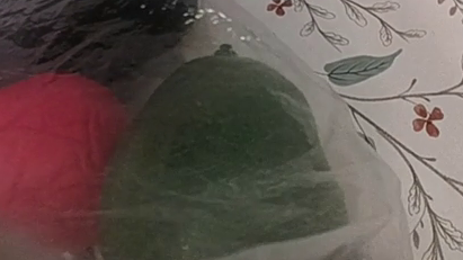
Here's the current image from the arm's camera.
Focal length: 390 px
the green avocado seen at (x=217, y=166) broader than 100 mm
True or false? False.
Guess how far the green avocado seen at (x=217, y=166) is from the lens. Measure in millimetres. 121 mm.
